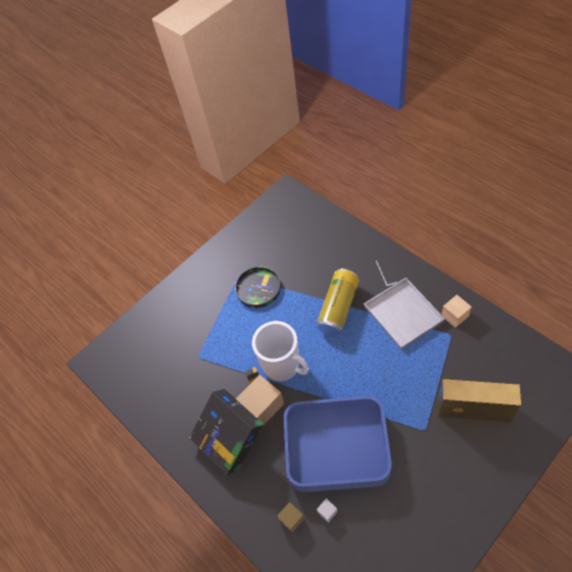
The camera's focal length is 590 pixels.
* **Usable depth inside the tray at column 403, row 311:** 12mm
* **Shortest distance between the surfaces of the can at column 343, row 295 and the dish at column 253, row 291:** 106mm
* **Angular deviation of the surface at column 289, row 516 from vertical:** 90 degrees
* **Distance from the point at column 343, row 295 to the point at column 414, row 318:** 151mm
